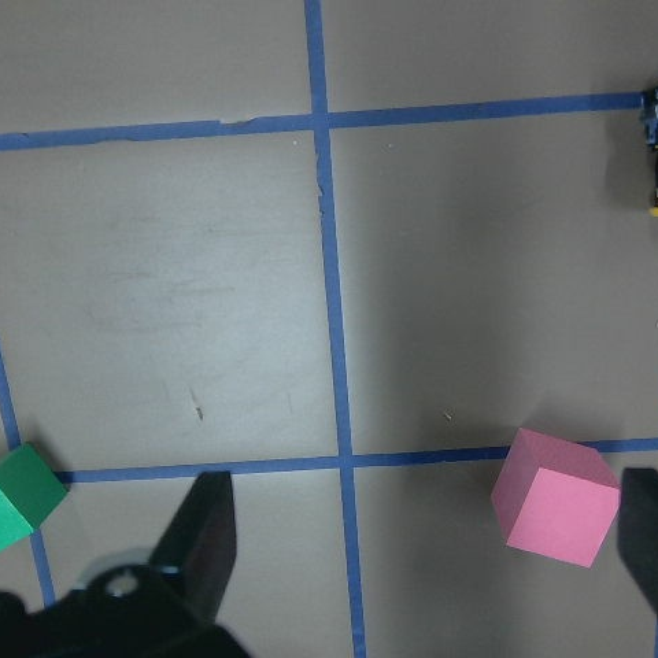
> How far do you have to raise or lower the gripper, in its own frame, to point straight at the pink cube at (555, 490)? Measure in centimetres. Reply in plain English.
For the arm to point straight at the pink cube at (555, 490), its up/down shift in the gripper's own frame is 11.1 cm down.
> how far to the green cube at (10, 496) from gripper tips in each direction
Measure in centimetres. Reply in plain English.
My fingers reach the green cube at (10, 496) once I move 25.7 cm left, 12.3 cm down and 23.0 cm forward.
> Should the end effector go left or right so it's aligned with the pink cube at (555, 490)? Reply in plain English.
Aligning the TCP with the pink cube at (555, 490) requires a shift to the right.
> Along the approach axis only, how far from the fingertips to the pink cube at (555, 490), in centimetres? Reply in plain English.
In the pointing direction, the distance still to close between the jaws and the pink cube at (555, 490) is 22.4 cm.
